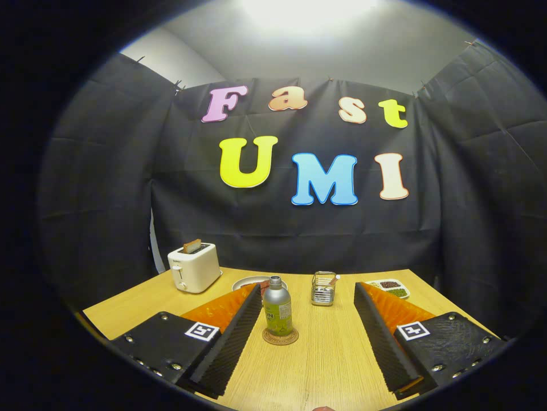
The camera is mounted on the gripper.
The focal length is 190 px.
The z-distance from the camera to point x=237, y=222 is ninety-two centimetres.
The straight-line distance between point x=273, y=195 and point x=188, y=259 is fifty centimetres.
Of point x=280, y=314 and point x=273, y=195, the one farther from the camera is point x=273, y=195.
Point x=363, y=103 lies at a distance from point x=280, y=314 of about one hundred ten centimetres.
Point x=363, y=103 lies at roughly seventy-seven centimetres from the camera.
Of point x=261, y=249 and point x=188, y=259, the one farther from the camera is point x=261, y=249.
